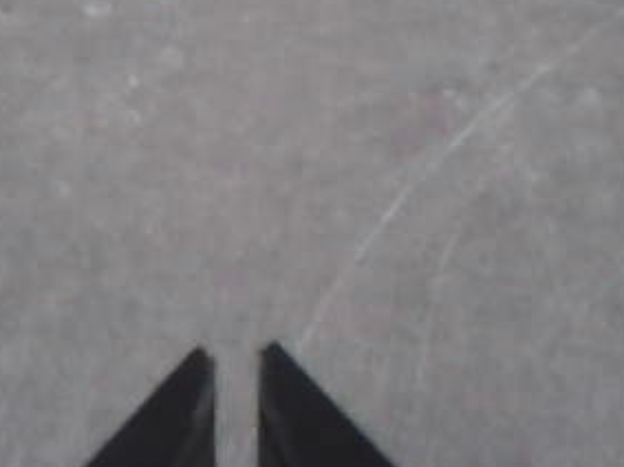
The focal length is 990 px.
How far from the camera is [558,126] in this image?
1.429 feet

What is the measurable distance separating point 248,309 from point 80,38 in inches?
7.02

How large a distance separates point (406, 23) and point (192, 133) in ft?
0.526

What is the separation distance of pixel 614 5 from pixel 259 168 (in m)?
0.283

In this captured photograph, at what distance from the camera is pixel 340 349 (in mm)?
302

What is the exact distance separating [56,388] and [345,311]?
93 millimetres

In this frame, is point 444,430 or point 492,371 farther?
point 492,371

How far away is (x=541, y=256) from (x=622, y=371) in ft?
0.175

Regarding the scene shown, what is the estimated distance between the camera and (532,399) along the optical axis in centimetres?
30.1

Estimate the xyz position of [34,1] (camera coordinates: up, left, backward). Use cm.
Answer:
(10.7, 12.8, -44.4)

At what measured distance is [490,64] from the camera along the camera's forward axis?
47.1 centimetres

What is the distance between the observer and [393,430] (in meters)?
0.281

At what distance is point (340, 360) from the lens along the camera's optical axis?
0.299 m

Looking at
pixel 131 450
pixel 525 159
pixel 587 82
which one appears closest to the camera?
pixel 131 450

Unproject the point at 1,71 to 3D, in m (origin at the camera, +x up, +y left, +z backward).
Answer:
(0.065, 0.126, -0.391)

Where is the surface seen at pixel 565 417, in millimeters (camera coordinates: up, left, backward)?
(-52, -72, -298)

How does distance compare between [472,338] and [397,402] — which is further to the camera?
[472,338]

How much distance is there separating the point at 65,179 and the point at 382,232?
0.113 m

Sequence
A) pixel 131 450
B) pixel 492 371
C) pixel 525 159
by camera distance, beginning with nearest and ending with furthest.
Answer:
1. pixel 131 450
2. pixel 492 371
3. pixel 525 159

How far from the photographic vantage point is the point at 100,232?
0.324 m

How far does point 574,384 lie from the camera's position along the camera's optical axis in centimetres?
31.0

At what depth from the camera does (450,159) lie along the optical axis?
39.8 cm

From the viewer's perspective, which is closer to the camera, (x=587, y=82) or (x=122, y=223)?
(x=122, y=223)
